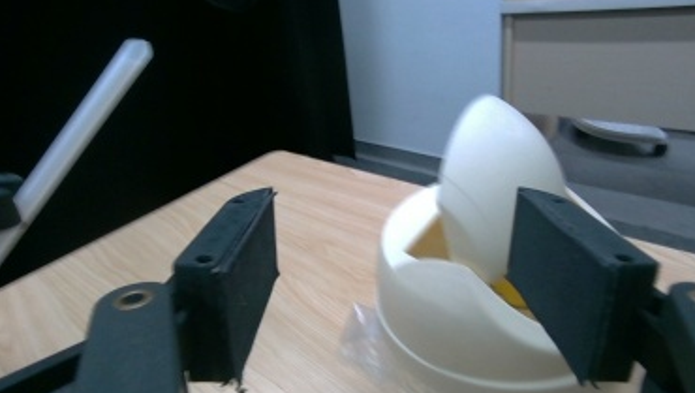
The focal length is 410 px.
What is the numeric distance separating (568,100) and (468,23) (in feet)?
1.436

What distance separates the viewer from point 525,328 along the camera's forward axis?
15.7 cm

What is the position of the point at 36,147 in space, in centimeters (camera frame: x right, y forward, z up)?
(-89.5, 119.4, 14.1)

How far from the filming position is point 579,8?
1166mm

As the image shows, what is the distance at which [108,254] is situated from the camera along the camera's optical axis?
0.560 metres

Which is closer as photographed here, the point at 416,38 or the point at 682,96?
the point at 682,96

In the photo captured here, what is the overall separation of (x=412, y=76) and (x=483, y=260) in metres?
1.643

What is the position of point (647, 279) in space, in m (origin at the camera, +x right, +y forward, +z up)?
(0.049, 0.065, -0.013)

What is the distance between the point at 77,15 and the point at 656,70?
1.674 meters

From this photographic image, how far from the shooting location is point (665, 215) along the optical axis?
129.5 centimetres

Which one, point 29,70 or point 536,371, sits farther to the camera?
point 29,70

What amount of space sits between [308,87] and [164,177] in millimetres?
669

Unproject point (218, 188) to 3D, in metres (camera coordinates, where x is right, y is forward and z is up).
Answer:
(-0.211, 0.678, 0.013)

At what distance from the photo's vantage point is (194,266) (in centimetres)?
6.8

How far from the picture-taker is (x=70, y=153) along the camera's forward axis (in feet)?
0.749

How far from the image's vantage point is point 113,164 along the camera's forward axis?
1359 millimetres

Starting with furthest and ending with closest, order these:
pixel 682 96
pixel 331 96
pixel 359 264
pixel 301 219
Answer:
pixel 331 96, pixel 682 96, pixel 301 219, pixel 359 264

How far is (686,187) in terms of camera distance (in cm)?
139.9

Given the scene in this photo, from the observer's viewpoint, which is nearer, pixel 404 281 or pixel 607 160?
pixel 404 281

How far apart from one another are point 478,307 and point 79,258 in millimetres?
580

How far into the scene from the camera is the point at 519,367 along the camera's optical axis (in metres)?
0.159

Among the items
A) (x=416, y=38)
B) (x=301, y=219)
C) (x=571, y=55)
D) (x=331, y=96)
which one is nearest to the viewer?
(x=301, y=219)
